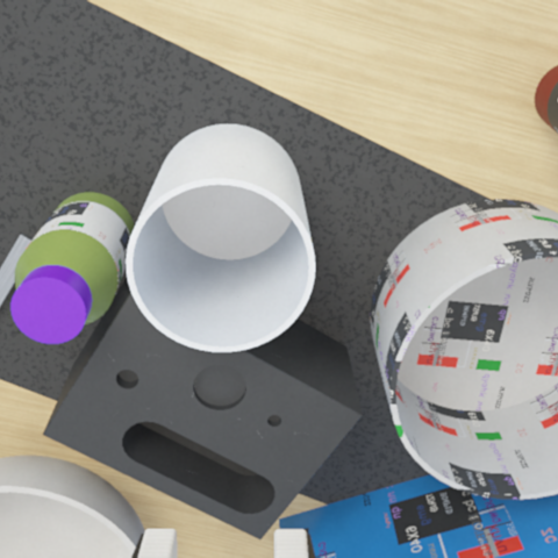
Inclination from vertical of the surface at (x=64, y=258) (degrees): 26°
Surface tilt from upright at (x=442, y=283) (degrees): 0°
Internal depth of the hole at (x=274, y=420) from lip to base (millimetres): 4 millimeters
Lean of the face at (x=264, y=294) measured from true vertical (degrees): 0°
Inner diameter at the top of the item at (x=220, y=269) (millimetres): 69 millimeters
